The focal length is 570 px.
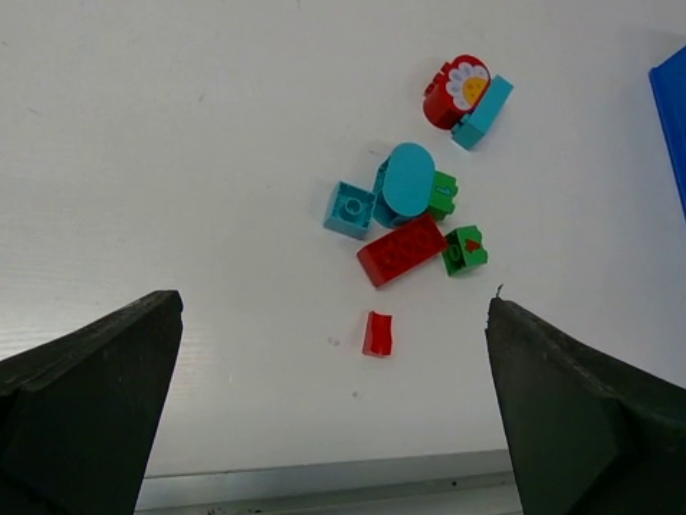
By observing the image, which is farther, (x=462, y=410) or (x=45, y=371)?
(x=462, y=410)

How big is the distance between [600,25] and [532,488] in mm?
617

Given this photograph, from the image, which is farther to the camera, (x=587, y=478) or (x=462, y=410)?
(x=462, y=410)

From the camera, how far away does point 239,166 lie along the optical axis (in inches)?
16.84

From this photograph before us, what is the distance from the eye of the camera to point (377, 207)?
0.438 meters

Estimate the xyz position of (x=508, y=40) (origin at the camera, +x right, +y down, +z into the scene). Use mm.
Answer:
(163, -214, 547)

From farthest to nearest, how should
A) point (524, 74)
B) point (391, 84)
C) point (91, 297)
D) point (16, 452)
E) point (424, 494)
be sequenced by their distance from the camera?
point (524, 74), point (391, 84), point (424, 494), point (91, 297), point (16, 452)

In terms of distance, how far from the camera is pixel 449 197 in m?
0.439

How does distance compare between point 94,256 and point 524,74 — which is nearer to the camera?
point 94,256

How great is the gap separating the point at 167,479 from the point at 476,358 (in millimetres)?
239

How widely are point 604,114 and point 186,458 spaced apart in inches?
19.51

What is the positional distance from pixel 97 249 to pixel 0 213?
64 mm

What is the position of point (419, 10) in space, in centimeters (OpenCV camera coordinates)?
(7.2, -23.2, 52.4)

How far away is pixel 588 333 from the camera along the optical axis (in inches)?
18.93

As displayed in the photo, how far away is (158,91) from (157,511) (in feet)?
0.961

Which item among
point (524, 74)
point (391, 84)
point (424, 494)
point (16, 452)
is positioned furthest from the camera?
point (524, 74)

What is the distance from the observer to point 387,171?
42.9 centimetres

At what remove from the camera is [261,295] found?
0.405 meters

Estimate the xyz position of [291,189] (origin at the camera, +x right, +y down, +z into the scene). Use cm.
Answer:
(-4.0, -5.3, 43.5)

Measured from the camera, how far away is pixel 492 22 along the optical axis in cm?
54.9

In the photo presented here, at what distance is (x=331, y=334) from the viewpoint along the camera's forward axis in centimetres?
41.3

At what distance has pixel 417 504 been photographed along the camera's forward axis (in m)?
0.403

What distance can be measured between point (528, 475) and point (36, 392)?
9.1 cm
